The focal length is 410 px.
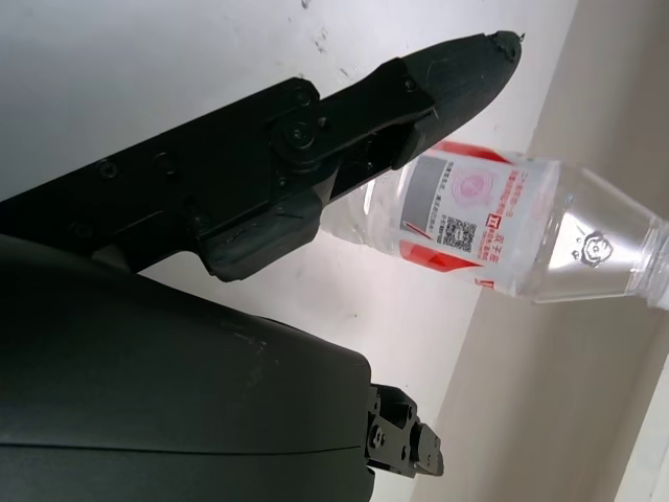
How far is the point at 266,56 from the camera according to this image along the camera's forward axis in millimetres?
169

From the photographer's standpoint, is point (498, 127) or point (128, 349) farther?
point (498, 127)

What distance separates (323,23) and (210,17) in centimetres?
6.4

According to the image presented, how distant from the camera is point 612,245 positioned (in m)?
0.140

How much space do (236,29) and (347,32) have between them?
2.88 inches

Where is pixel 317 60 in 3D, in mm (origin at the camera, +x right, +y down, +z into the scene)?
(-12, -91, 194)

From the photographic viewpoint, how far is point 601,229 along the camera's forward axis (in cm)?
14.0

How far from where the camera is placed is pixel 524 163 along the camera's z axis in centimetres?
14.8

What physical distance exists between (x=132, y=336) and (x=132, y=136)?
3.98 inches

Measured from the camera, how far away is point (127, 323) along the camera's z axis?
0.054 m

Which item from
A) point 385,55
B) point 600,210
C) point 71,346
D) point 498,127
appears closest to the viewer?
point 71,346

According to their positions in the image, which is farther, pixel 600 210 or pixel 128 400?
pixel 600 210

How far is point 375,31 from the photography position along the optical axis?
0.743 ft

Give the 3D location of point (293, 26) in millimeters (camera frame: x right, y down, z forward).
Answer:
(-22, -97, 176)

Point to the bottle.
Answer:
(502, 235)

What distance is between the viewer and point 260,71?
168mm

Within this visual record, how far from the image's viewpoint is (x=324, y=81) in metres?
0.203

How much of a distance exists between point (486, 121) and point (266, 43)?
32.9 cm
